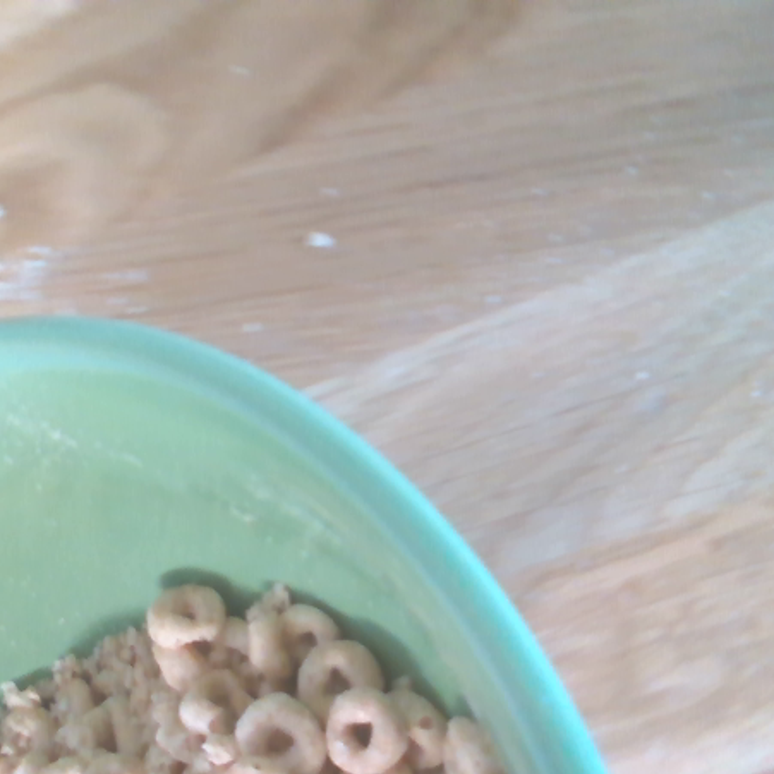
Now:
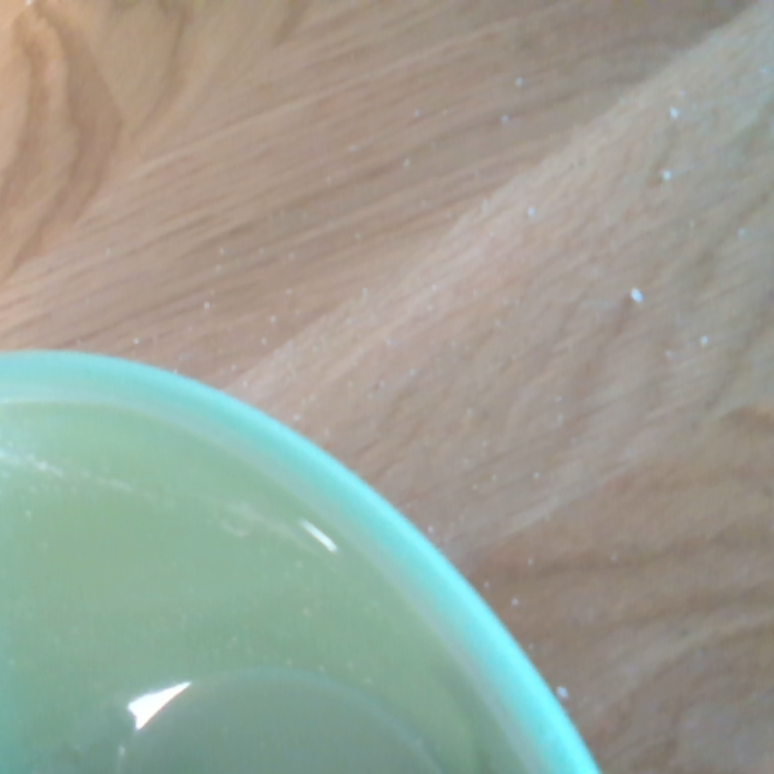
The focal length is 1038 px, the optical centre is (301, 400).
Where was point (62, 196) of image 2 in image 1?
[470, 32]
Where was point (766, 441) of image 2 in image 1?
out of view
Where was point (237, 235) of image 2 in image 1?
[681, 110]
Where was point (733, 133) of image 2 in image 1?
out of view
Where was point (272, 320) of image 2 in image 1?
[710, 197]
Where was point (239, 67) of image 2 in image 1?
out of view
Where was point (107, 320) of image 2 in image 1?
[511, 166]
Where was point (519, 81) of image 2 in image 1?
out of view
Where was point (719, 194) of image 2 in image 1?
out of view
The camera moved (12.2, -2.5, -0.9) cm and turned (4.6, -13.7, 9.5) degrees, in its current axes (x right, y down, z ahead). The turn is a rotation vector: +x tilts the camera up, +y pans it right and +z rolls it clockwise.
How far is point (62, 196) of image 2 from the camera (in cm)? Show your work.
Match in image 1: (470, 32)
Lens distortion: small
Without the rotation = (470, 32) rotated by (-4.6, 13.7, -9.5) degrees = (670, 59)
Disparity in x = 670 - 62 = 608 px
Pixels from centre = 670 - 301 = 369 px
Depth = (focal length * move right - pixels from centre * move ahead) / disparity = (1038 * 12.2 - 369 * (-0.9)) / 608 = (12663.6 - (-332.1)) / 608 = 12995.7 / 608 = 21.4 cm
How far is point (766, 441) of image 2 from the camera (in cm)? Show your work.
Match in image 1: out of view, so can't triangulate
Estimated depth: about 14.7 cm
